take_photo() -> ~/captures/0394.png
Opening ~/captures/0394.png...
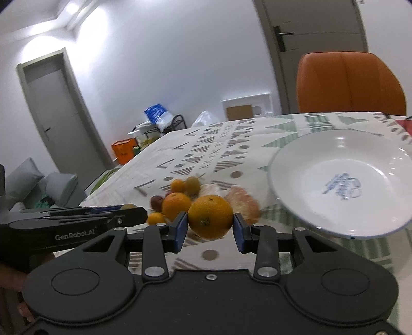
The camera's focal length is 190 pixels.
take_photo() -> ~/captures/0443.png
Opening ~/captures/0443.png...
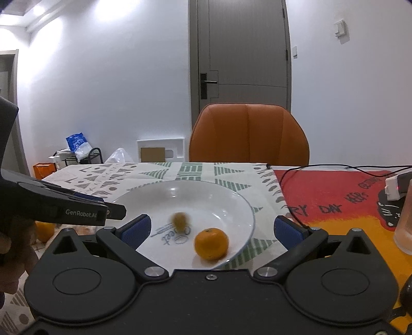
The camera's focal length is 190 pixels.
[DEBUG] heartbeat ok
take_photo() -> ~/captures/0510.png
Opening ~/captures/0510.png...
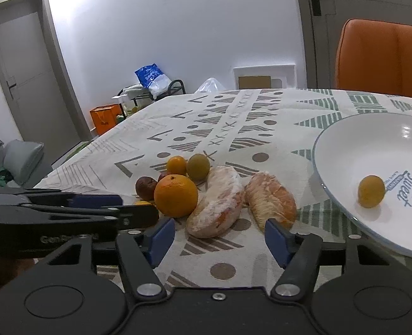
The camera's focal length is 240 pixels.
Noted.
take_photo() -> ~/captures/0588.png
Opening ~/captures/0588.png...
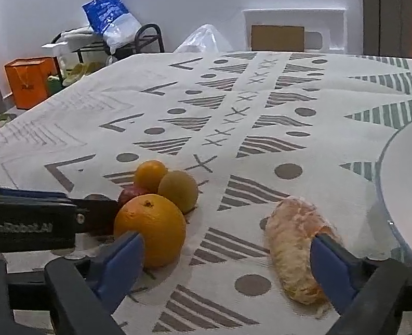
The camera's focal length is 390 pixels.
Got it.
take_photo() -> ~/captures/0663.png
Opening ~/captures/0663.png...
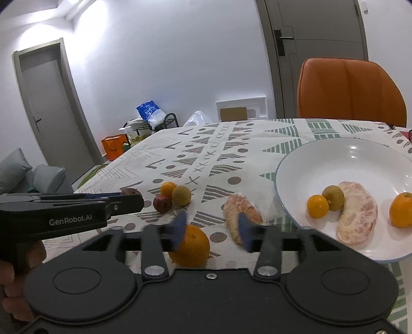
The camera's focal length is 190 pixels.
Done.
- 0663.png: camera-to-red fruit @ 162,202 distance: 0.24 m.
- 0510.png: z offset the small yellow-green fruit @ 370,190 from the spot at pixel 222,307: 0.10 m.
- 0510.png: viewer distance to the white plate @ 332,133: 0.21 m.
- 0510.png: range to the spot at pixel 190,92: 1.90 m.
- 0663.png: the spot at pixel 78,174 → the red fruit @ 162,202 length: 2.68 m.
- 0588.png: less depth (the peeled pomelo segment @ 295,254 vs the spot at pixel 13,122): The peeled pomelo segment @ 295,254.
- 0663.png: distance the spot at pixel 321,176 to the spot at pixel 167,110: 1.89 m.
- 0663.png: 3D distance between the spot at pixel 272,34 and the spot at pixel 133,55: 1.39 m.
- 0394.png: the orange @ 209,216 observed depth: 0.13 m.
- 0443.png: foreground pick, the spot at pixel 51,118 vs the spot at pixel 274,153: The spot at pixel 274,153.
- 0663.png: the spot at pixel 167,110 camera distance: 1.90 m.
